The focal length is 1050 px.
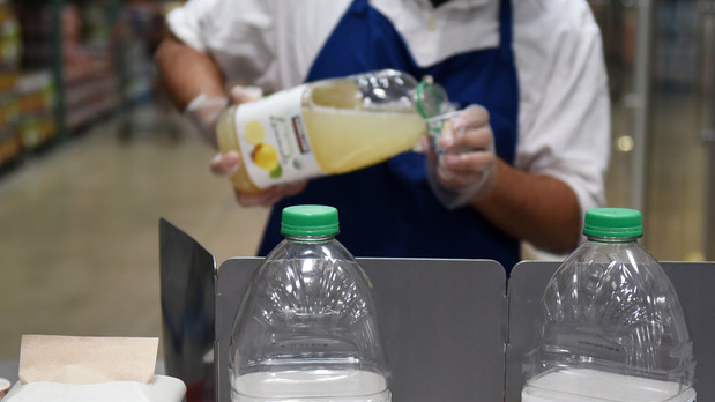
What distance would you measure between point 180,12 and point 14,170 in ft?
18.6

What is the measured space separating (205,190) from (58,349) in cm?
574

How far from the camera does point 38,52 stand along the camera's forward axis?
8.36 meters

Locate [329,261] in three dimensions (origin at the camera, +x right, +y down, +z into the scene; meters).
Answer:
(-0.03, 0.06, 1.04)

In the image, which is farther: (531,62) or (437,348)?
(531,62)

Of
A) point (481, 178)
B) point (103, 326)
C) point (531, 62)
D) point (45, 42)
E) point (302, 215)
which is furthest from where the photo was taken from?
point (45, 42)

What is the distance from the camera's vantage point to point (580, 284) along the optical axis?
1.08m

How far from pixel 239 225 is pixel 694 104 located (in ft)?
7.87

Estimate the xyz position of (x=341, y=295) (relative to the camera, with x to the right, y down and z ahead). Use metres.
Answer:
(-0.02, 0.10, 1.06)

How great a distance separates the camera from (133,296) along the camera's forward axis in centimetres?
454

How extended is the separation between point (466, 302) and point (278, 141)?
1.54 ft

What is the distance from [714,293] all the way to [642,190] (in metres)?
3.74

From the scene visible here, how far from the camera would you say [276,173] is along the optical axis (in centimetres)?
148

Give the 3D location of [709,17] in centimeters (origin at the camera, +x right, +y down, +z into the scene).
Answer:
(135, -70, 401)

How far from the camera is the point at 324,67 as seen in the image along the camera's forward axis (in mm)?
1791

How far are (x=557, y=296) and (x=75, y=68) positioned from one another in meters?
8.28

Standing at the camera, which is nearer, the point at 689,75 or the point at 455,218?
the point at 455,218

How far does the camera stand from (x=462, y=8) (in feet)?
5.78

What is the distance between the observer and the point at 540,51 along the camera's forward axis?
69.6 inches

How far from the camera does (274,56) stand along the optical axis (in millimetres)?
1961

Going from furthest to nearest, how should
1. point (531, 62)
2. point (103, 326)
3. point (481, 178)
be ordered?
1. point (103, 326)
2. point (531, 62)
3. point (481, 178)

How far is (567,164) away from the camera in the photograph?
173cm

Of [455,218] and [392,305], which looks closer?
[392,305]
